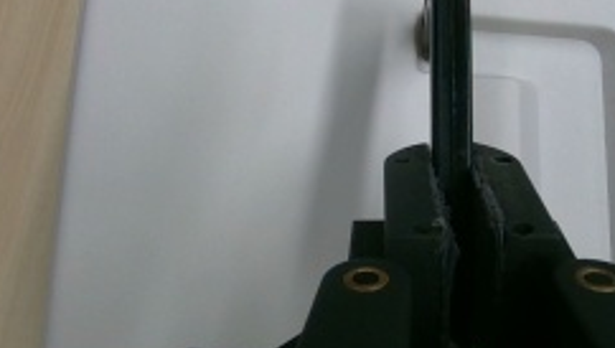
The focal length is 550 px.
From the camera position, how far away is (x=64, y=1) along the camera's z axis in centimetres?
34.8

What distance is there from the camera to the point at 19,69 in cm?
33.9

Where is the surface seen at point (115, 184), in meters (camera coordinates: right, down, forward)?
(-0.038, 0.002, 0.120)

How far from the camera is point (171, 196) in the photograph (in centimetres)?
12.0

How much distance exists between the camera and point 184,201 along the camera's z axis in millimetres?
120

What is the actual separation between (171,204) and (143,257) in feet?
0.038

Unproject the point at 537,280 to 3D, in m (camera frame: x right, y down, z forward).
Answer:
(0.030, 0.014, 0.070)

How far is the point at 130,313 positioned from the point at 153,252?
12 millimetres

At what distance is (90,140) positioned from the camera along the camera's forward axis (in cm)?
12.2

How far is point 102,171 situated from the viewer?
0.121 m

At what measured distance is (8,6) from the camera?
1.142 feet

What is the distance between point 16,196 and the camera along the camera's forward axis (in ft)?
1.056

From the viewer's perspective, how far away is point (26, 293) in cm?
31.0

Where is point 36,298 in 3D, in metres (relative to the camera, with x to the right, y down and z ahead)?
(-0.135, 0.063, 0.309)
